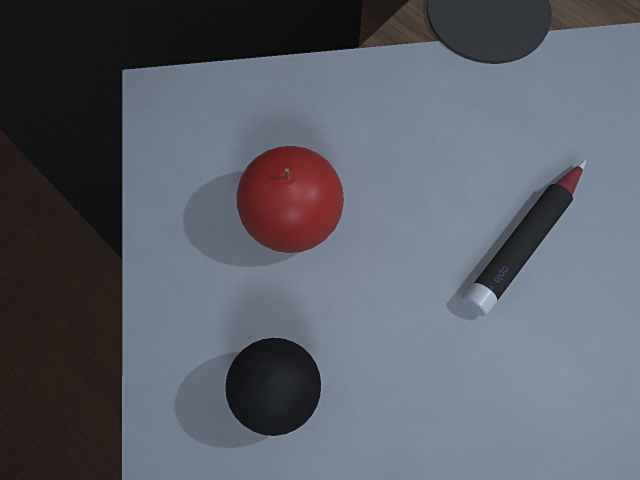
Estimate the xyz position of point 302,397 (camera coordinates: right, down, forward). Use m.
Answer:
(-0.010, 0.088, 0.349)

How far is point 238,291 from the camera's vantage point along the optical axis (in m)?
0.421

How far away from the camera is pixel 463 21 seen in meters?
0.494

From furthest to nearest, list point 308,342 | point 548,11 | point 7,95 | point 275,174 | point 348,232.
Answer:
point 7,95
point 548,11
point 348,232
point 308,342
point 275,174

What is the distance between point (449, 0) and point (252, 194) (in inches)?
9.81

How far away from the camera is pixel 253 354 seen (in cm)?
35.6

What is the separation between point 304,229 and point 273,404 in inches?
4.17

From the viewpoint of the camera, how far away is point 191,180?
45.0cm

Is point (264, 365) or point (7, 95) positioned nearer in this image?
point (264, 365)

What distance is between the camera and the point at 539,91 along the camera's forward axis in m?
0.476

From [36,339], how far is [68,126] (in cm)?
67.3

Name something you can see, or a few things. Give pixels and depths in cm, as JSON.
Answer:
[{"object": "ball", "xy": [273, 386], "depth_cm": 34.3}]

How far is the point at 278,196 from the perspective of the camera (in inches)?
14.81

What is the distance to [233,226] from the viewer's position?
43.7cm

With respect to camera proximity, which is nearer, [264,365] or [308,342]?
[264,365]

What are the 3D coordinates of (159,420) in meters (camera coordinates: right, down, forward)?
(-0.101, 0.113, 0.392)

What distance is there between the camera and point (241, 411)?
350 mm

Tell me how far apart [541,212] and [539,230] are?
0.013 metres
